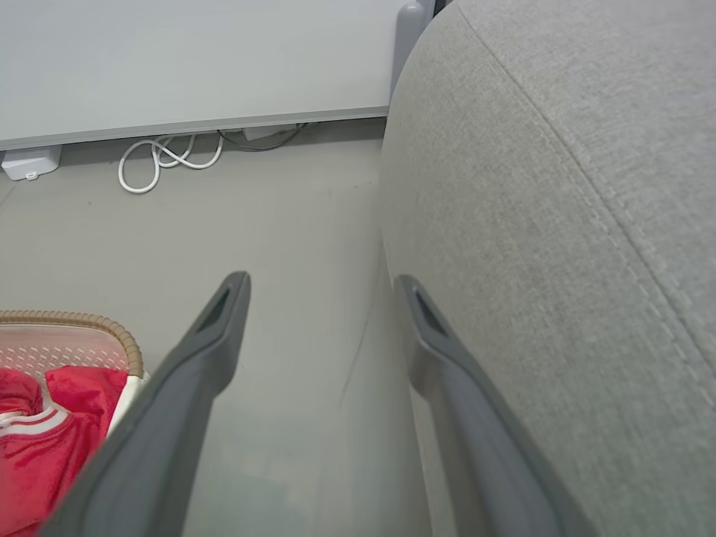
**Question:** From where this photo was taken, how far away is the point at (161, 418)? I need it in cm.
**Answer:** It's about 6.1 centimeters away.

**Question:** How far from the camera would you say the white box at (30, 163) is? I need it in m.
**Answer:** The depth is 0.617 meters.

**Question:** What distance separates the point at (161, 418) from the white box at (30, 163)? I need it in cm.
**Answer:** Somewhere around 83.9 centimeters.

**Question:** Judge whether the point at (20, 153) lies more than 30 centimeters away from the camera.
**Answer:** yes

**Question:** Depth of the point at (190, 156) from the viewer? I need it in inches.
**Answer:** I'd say 26.5 inches.

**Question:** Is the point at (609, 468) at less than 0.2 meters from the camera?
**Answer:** yes

